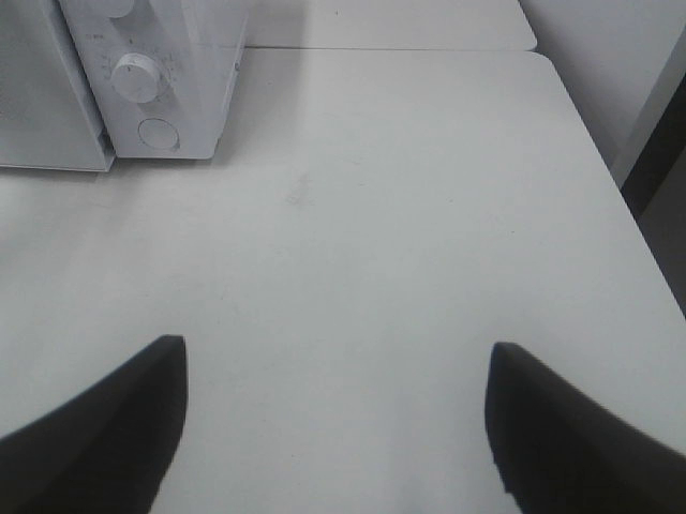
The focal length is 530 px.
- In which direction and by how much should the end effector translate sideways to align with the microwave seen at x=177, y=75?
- Left: 13 centimetres
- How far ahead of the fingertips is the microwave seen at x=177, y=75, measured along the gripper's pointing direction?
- 37 centimetres
